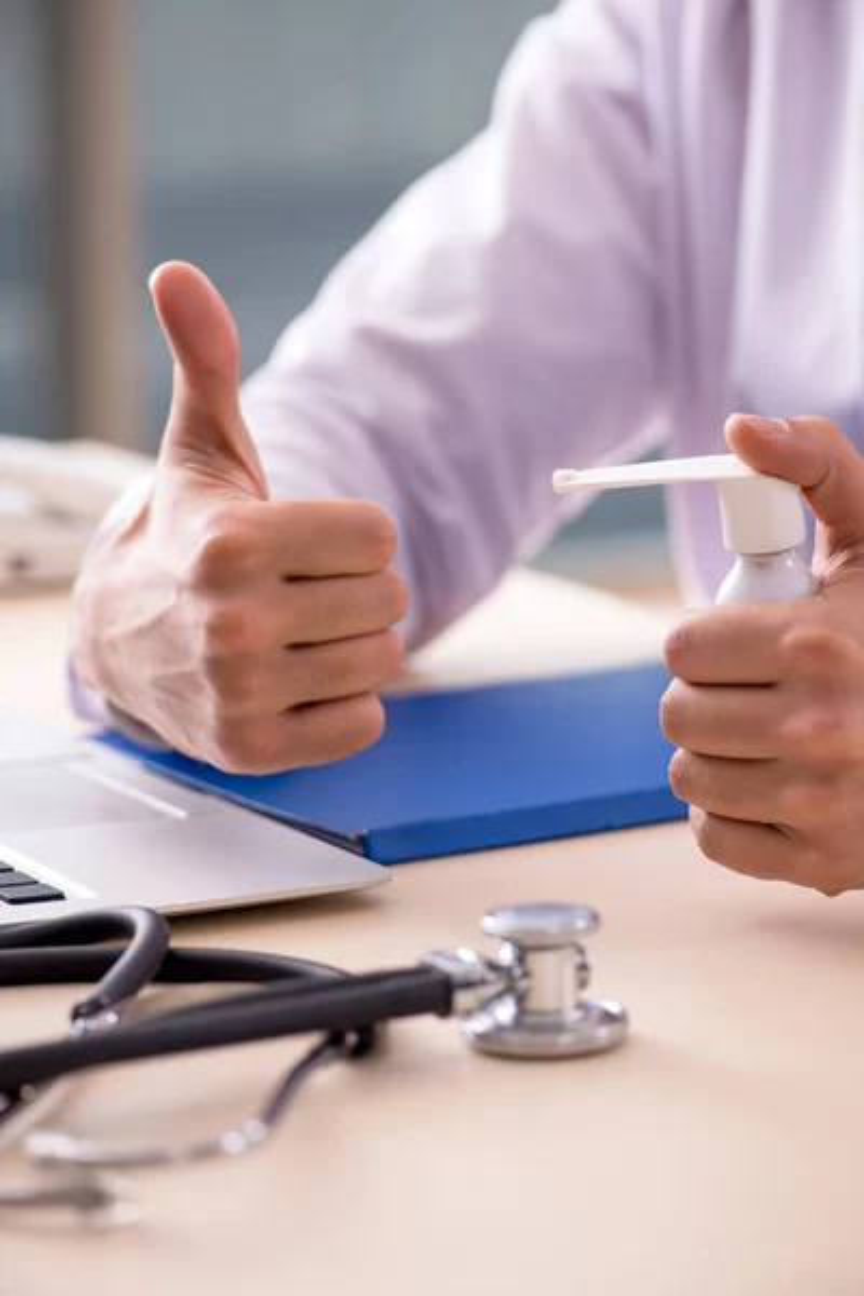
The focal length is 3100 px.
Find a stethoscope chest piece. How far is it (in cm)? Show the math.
Pixel: (543, 988)
Edges: (536, 903), (549, 1057)
Size in the image = √((549 − 536)² + (1057 − 903)²) = 155 px
Physical size ≈ 4.7 cm
Distance from the camera = focal length × physical size / size in the image = 3100 × 4.7 / 155 = 94.0 cm
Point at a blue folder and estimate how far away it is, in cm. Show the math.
Pixel: (476, 770)
Edges: (100, 739), (670, 748)
Size in the image = √((670 − 100)² + (748 − 739)²) = 570 px
Physical size ≈ 22.2 cm
Distance from the camera = focal length × physical size / size in the image = 3100 × 22.2 / 570 = 120.7 cm
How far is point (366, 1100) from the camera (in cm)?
91.9
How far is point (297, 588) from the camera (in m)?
1.176
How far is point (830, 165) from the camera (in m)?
1.561
